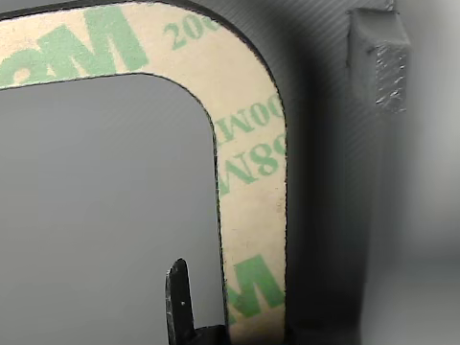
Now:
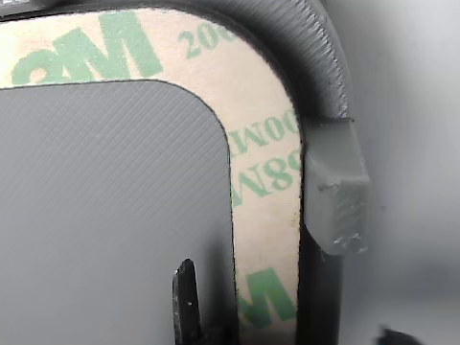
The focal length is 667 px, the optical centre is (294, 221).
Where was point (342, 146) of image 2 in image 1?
[388, 25]
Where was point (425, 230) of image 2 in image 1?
[458, 156]
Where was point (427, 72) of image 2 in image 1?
out of view
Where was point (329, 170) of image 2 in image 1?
[376, 35]
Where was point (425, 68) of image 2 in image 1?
out of view
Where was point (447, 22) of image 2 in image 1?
out of view
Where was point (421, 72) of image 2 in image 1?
[459, 5]
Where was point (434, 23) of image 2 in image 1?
out of view
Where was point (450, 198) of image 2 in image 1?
out of view
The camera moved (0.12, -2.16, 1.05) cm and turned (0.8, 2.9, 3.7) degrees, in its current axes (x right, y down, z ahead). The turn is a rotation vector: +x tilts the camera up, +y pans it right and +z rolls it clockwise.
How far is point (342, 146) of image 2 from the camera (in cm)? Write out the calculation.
In image 1: (388, 25)
Lens distortion: too large to triangulate
Estimated depth ≈ 9.9 cm
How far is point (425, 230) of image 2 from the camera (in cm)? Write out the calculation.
In image 1: (458, 156)
Lens distortion: too large to triangulate
Estimated depth ≈ 18.0 cm
